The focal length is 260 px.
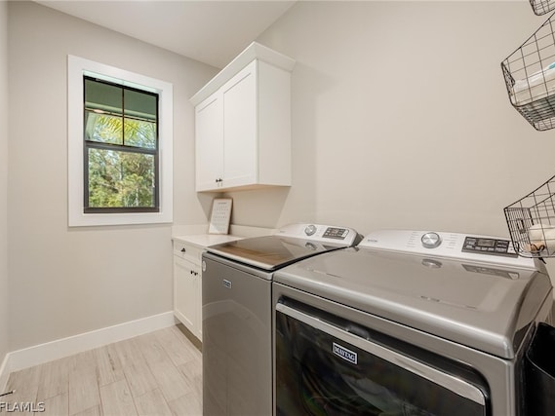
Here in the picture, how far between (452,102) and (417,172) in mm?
328

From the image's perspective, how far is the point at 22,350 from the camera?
197 centimetres

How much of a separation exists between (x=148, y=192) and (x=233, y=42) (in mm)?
1644

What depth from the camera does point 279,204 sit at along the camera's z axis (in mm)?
2052

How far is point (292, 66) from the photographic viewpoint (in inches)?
75.2

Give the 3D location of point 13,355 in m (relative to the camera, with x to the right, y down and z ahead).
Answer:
(-1.90, 1.06, 1.94)

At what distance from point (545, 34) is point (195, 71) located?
109 inches

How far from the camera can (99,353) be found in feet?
7.08

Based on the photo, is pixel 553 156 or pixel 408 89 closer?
pixel 553 156

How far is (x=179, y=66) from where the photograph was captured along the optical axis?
8.78 ft

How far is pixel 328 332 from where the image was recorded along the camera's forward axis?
2.44ft

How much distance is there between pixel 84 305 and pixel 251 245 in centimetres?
179

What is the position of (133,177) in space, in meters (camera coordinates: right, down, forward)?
(-1.37, -0.29, 2.52)

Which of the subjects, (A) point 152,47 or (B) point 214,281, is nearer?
(B) point 214,281

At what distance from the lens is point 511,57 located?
0.95 metres

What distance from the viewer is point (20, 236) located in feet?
6.47

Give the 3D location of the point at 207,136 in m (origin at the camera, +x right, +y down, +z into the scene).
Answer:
(-0.66, -0.67, 2.46)

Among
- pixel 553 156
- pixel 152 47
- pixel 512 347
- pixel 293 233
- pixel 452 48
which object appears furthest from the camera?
pixel 152 47

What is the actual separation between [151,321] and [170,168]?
1483 millimetres

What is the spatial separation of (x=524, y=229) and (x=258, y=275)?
35.0 inches

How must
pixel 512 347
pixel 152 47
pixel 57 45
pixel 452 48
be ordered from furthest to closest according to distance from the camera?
pixel 152 47 > pixel 57 45 > pixel 452 48 > pixel 512 347

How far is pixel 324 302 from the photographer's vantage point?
763 millimetres

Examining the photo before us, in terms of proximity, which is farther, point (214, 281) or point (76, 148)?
point (76, 148)
